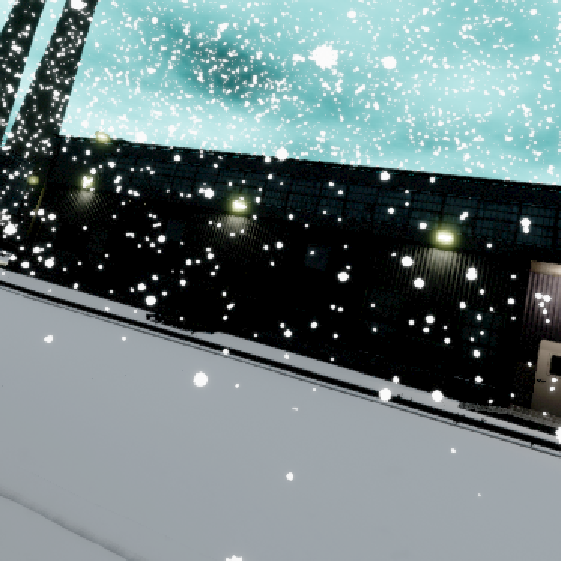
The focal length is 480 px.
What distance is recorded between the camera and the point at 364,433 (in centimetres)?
965

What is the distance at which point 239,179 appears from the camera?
21863 millimetres

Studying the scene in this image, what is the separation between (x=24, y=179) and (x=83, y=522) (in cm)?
8171

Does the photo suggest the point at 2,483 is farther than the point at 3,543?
Yes

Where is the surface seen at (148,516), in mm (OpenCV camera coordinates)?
(-1117, 1975, 4477)

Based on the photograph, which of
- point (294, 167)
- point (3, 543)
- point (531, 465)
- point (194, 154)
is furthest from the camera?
point (194, 154)

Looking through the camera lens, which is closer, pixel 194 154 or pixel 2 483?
pixel 2 483

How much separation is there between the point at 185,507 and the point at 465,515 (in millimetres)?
3742

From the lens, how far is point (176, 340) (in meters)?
16.3

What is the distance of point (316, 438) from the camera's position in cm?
849

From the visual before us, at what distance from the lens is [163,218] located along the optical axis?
23.2 metres

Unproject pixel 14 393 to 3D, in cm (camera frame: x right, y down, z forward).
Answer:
(-363, 148, 704)

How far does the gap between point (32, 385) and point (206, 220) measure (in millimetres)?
15174

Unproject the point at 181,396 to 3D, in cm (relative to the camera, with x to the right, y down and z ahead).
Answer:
(-177, 202, 917)

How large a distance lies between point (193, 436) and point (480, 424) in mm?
8326

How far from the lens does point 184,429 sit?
7231 millimetres

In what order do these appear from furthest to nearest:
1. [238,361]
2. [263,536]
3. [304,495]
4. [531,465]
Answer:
[238,361], [531,465], [304,495], [263,536]

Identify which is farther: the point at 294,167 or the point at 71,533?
the point at 294,167

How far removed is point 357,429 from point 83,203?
2083 cm

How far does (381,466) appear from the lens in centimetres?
767

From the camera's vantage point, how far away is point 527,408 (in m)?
17.5

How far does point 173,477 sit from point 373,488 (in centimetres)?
270

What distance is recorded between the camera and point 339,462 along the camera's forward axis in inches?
291
